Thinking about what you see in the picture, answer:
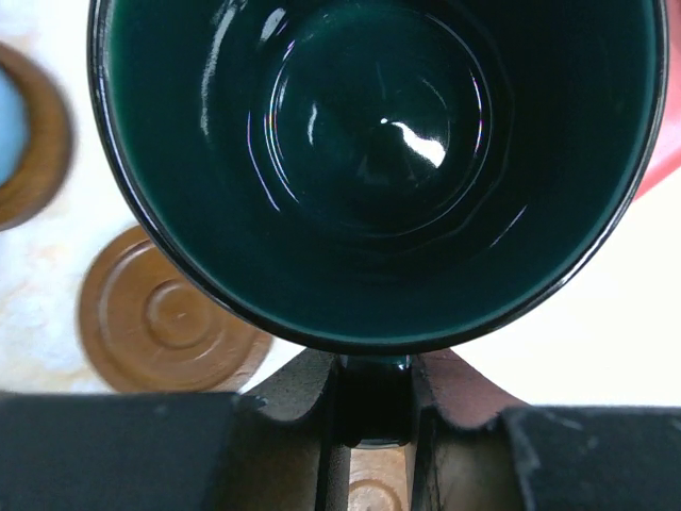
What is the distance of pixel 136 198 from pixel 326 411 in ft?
0.162

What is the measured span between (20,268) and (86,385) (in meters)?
0.078

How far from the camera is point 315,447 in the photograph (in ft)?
0.234

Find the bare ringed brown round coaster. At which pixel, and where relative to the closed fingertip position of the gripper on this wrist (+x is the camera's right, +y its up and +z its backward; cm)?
(170, 313), offset (-10.9, -1.4, -12.3)

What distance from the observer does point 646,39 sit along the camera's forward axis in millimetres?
78

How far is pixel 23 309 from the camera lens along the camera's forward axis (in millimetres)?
279

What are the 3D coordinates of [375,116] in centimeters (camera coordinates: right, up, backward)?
(1.0, 4.0, -13.3)

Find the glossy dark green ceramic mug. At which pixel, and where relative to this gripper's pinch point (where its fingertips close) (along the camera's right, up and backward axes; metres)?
[378, 160], offset (-0.001, 0.047, 0.014)

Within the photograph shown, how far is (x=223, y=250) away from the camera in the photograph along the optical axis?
9.5cm

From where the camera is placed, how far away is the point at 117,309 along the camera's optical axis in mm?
269

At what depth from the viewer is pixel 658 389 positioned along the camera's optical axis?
272 millimetres

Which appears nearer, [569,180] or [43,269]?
[569,180]

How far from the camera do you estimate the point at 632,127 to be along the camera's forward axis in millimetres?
81

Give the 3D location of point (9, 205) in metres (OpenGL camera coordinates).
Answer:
(-0.184, 0.028, -0.270)

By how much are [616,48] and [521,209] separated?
0.038m

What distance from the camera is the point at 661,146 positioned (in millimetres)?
268

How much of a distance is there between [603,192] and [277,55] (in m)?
0.092

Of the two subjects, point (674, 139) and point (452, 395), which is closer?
point (452, 395)

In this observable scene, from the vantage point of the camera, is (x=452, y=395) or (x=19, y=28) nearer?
(x=452, y=395)
